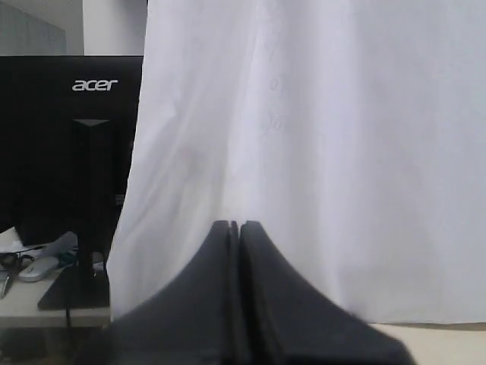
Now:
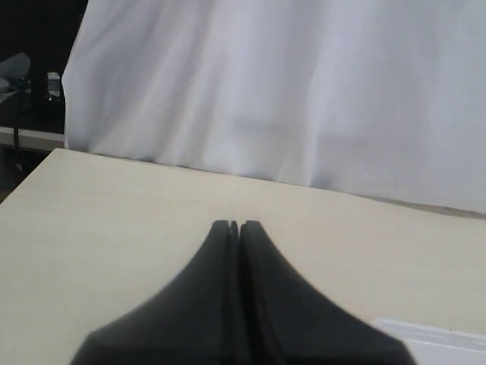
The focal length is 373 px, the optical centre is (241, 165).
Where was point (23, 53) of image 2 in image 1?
[70, 231]
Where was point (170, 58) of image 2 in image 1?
[194, 231]
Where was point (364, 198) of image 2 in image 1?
[397, 325]
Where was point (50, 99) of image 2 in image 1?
[95, 274]
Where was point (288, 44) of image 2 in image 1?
[291, 200]
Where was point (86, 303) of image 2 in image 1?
out of view
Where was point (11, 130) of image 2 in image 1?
[64, 312]
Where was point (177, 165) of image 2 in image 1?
hidden
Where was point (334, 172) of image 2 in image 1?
[361, 305]
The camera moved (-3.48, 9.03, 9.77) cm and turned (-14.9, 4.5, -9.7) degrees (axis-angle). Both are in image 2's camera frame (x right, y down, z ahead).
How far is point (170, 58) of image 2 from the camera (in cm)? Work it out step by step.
Match in image 1: (194, 231)
Lens distortion: small
With the camera's turn undone = (194, 231) rotated by (14.9, -4.5, 9.7) degrees = (162, 122)
Disparity in y = 122 − 58 = 64 px
Pixels from centre = 122 − 165 = -43 px
Depth = (focal length × move down − pixels from centre × move ahead) ÷ disparity = (373 × 9.03 − (-43) × 9.77) ÷ 64 = (3368.19 − (-420.11)) ÷ 64 = 3788.3 ÷ 64 = 59.2 cm
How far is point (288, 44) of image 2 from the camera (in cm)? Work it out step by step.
Match in image 1: (291, 200)
Lens distortion: small
With the camera's turn undone = (291, 200) rotated by (14.9, -4.5, 9.7) degrees = (263, 108)
Disparity in y = 108 − 44 = 64 px
Pixels from centre = 108 − 165 = -57 px
Depth = (focal length × move down − pixels from centre × move ahead) ÷ disparity = (373 × 9.03 − (-57) × 9.77) ÷ 64 = (3368.19 − (-556.89)) ÷ 64 = 3925.08 ÷ 64 = 61.3 cm
